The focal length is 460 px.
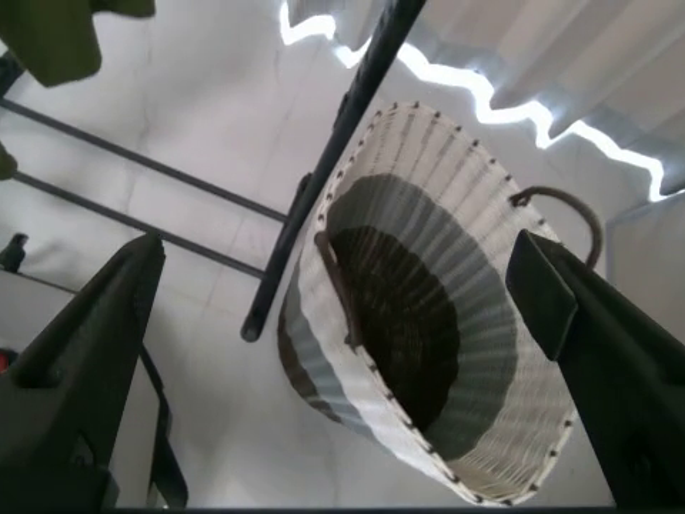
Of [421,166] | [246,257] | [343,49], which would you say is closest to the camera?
[421,166]

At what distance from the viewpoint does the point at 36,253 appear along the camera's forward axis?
2.815 feet

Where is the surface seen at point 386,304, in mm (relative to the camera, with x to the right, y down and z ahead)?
(92, 103, 1008)

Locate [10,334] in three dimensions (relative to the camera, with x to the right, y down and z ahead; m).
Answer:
(-0.446, 0.105, 0.580)

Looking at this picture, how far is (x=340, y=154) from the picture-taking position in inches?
25.21

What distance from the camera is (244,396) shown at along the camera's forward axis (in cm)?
89.3

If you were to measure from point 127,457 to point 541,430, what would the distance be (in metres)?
0.53

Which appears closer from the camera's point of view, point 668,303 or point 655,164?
point 668,303

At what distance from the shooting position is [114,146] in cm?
97.9

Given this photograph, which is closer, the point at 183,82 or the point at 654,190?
the point at 183,82

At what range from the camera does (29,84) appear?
97.3 cm

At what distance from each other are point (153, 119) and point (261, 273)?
1.461 ft

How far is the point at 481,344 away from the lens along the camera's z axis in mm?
804

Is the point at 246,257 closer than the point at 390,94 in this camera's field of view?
Yes

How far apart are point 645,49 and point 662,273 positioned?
1.717ft

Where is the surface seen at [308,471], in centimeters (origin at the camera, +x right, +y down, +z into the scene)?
(-6.5, 41.3, 88.3)

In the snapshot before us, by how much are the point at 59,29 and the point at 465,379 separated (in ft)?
2.60

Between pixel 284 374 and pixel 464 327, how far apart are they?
0.36 metres

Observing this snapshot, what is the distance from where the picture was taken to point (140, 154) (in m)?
0.99

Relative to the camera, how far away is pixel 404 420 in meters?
0.51

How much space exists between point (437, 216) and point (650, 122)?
88.3 centimetres

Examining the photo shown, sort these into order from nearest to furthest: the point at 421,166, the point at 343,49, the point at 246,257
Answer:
the point at 421,166 → the point at 246,257 → the point at 343,49

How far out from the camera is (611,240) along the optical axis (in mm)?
1325
